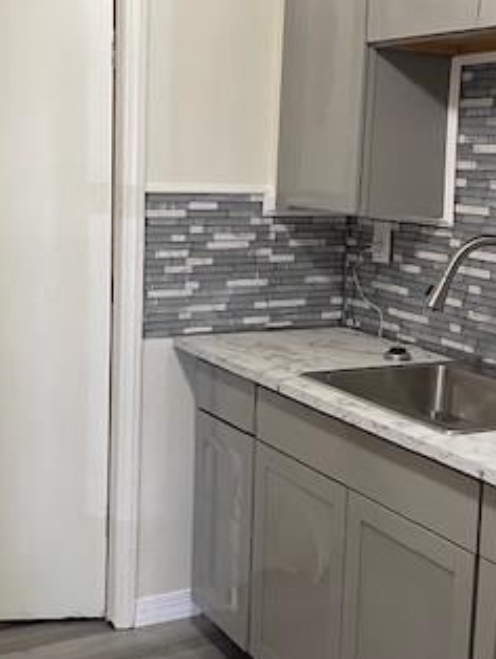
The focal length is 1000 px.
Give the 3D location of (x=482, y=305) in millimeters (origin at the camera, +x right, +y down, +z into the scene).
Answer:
(631, -66, 2686)

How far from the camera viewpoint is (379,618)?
222cm

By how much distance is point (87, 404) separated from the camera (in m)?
3.04

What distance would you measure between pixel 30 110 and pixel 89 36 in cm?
27

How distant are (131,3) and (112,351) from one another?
1.01m

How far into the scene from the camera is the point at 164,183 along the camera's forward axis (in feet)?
9.62

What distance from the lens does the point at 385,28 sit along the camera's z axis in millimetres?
2516

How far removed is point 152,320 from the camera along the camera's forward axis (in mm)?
2980

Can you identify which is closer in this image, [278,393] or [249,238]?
[278,393]

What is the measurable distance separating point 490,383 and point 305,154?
870 millimetres

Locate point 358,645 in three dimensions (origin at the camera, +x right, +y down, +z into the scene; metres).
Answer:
(0.25, 0.73, 2.30)

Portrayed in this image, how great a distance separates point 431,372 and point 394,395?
0.12 metres

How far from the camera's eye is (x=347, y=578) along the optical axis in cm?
233

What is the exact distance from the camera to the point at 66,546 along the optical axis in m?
3.08

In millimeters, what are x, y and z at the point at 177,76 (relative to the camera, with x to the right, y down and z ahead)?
(-206, -742, 2910)

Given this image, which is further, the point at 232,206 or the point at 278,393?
the point at 232,206

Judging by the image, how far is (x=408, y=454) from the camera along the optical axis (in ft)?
6.82

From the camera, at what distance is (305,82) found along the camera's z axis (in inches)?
113

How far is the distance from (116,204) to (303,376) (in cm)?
84

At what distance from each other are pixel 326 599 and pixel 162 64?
5.12 ft

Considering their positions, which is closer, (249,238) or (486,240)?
(486,240)
